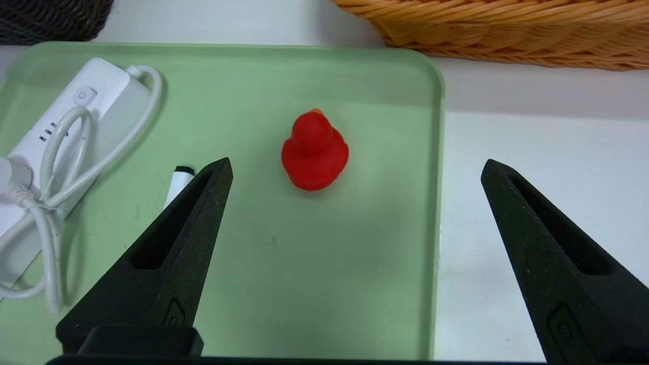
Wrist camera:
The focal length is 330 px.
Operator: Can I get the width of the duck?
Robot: I'd put it at 44 mm.
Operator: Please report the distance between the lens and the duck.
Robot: It's about 212 mm away.
